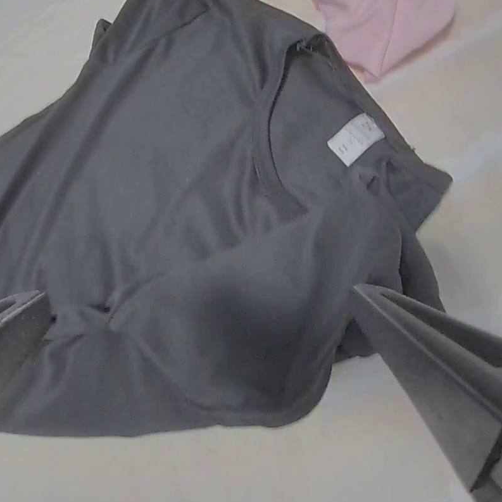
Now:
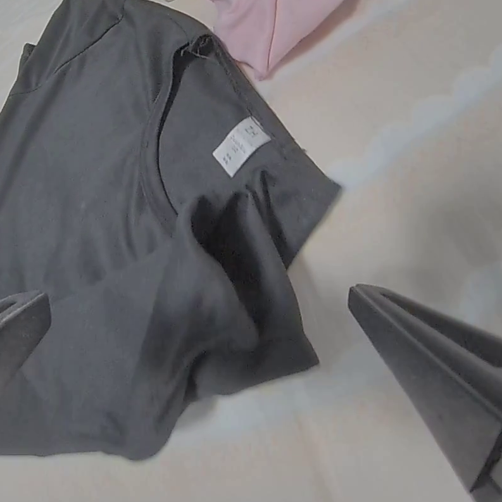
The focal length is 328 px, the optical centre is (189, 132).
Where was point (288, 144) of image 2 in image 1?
[398, 141]
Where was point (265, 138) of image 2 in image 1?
[380, 134]
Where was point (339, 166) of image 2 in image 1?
[445, 164]
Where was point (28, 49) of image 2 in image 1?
[102, 24]
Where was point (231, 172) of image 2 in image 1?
[347, 162]
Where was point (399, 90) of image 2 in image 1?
[491, 108]
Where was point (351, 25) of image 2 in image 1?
[447, 46]
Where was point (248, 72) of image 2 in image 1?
[358, 74]
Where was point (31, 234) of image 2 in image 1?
[118, 206]
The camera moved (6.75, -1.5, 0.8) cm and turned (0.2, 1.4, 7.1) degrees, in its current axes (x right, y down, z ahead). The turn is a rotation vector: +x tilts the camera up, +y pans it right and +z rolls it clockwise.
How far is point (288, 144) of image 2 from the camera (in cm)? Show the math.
In image 1: (398, 141)
Lens distortion: too large to triangulate
Depth by eye ≈ 16.7 cm
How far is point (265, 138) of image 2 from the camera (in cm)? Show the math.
In image 1: (380, 134)
Lens distortion: too large to triangulate
Depth by eye ≈ 17.3 cm
